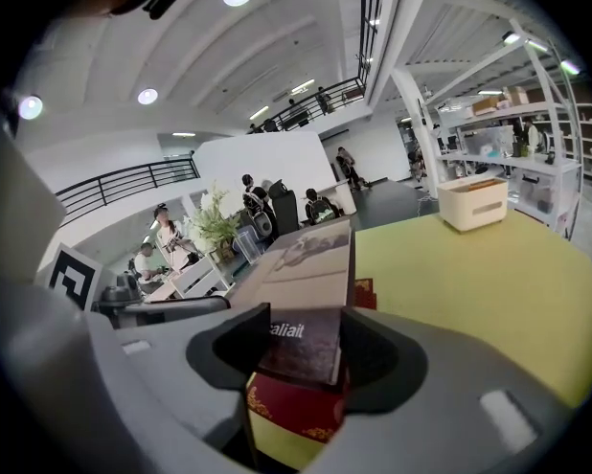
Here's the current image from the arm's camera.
What's the length of the vector from the surface at (x=239, y=297) to the surface at (x=276, y=107)?
Answer: 8.69 metres
How far off is the surface at (x=335, y=114) from whoever took this picture?
Answer: 3.43 metres
So how far away from us is the surface at (x=293, y=169) in this picture?
Answer: 3.24 metres
Which is further into the scene, the surface at (x=239, y=297) or the surface at (x=332, y=152)?
Answer: the surface at (x=332, y=152)
Please give distance of the surface at (x=335, y=114) from the surface at (x=337, y=190).
Answer: 2.77 metres
Of the two, the surface at (x=276, y=107) and the surface at (x=359, y=268), which one is farther back?
Answer: the surface at (x=276, y=107)
For this image, is the surface at (x=337, y=190) less than 1 metre away from the camera? Write 1 for yes and 0 for no.
Answer: 0
What's the distance between the surface at (x=332, y=152) and the surface at (x=293, y=169)?
Answer: 2.61 metres
